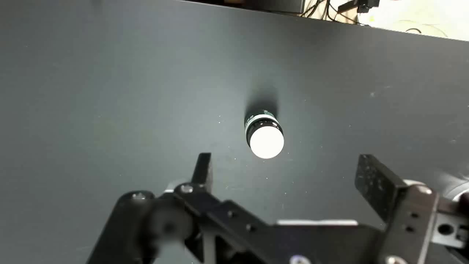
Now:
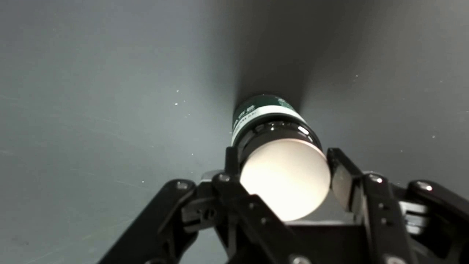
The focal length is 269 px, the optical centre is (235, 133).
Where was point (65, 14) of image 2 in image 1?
[168, 88]
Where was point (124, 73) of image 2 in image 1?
[194, 111]
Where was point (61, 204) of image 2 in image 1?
[163, 180]
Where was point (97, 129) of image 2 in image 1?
[182, 139]
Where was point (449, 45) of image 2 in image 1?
[346, 82]
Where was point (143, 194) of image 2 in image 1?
hidden
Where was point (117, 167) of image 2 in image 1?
[191, 157]
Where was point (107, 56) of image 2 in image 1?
[187, 104]
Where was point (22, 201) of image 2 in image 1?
[144, 180]
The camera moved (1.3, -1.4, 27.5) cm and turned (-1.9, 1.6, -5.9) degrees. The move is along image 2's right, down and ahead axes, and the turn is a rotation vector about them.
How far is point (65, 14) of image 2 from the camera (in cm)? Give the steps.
Same point in image 1: (168, 88)
Lens distortion: small
With the camera's turn undone = (168, 88) rotated by (1.9, -1.6, 5.9) degrees = (165, 71)
Shift in x = 165 - 65 = 100 px
Pixels from centre = 165 - 235 = -70 px
Depth = (focal length * move right - pixels from centre * move ahead) / shift = (269 * 1.3 - (-70) * 27.5) / 100 = (349.7 - (-1925)) / 100 = 2274.7 / 100 = 22.7 cm
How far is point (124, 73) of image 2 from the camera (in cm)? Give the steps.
Same point in image 1: (194, 111)
Lens distortion: small
With the camera's turn undone = (194, 111) rotated by (1.9, -1.6, 5.9) degrees = (189, 97)
Shift in x = 189 - 124 = 65 px
Pixels from centre = 189 - 235 = -46 px
Depth = (focal length * move right - pixels from centre * move ahead) / shift = (269 * 1.3 - (-46) * 27.5) / 65 = (349.7 - (-1265)) / 65 = 1614.7 / 65 = 24.8 cm
